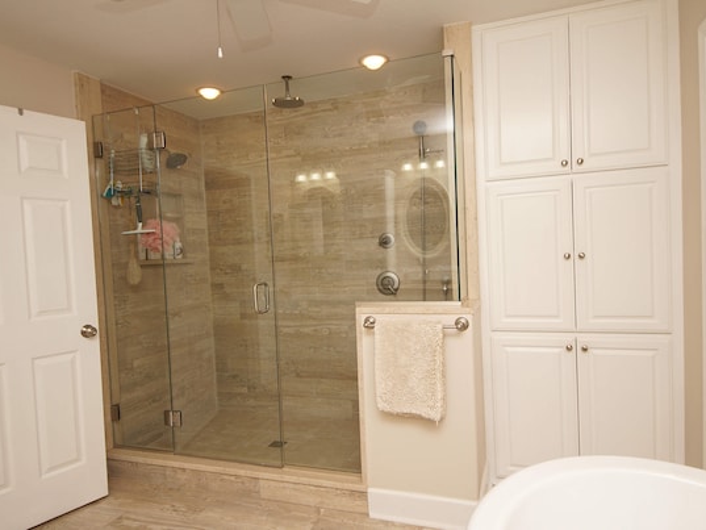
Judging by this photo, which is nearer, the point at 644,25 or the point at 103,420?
the point at 644,25

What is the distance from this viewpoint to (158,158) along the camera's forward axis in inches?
106

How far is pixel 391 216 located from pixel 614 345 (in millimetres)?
1406

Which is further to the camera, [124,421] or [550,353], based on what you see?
[124,421]

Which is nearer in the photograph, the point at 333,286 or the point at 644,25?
the point at 644,25

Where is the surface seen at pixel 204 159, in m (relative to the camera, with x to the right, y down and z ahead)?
(-1.01, -0.71, 2.83)

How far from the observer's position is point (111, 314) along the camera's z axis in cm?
271

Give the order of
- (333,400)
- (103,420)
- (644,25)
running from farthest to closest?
1. (333,400)
2. (103,420)
3. (644,25)

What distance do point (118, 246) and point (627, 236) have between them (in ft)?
9.69

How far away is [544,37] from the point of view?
2.09 meters

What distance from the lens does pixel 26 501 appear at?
6.72 feet

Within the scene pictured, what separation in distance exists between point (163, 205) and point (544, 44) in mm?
2380

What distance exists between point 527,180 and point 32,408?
109 inches

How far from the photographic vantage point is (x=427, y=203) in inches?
97.1

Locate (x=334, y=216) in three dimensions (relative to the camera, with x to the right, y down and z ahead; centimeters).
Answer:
(-12, -33, 281)

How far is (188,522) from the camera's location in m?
2.06

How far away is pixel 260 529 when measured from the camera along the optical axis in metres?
1.99

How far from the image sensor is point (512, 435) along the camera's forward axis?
220 cm

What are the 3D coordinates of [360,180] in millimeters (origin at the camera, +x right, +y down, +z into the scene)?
(52, -550, 2723)

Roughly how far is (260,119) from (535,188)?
5.47 ft

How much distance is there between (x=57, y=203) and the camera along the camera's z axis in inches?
86.8

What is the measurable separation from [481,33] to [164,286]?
241cm

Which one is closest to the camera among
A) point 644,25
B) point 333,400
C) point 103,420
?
point 644,25
